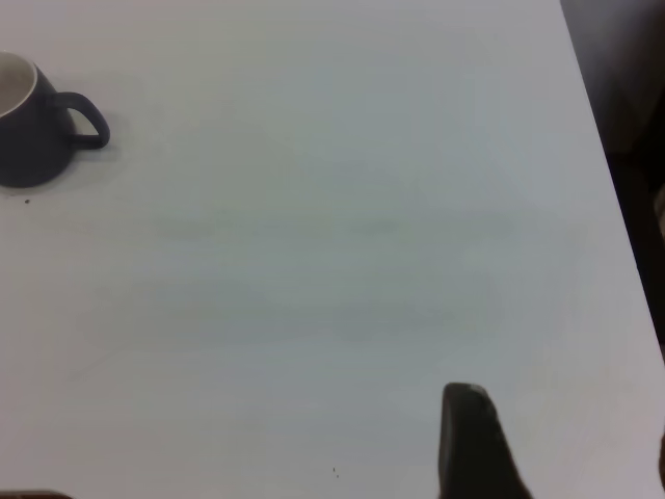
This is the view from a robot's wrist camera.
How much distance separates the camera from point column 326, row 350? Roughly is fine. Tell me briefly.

It's about 49 centimetres away.

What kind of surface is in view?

It is a smooth, pale tabletop with a straight edge on the right.

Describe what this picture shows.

A dark mug with a handle sits at the upper left of a mostly empty pale table, with dark gripper parts showing along the bottom edge.

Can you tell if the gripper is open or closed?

It looks open.

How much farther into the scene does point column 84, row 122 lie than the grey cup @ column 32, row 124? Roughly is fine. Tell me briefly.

8 centimetres.

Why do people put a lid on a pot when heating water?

A lid keeps the heat in, so the water boils sooner.

